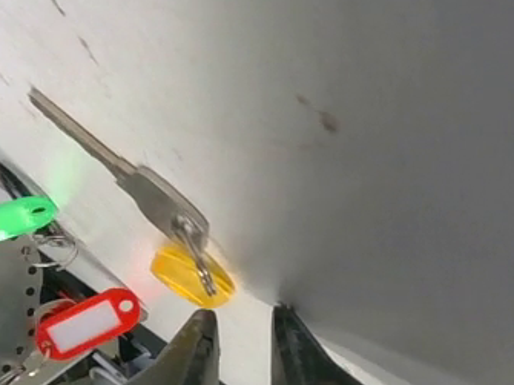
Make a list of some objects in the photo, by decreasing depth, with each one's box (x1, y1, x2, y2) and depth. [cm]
- yellow key tag: [150, 242, 235, 308], 17.1 cm
- silver key: [28, 86, 215, 296], 14.2 cm

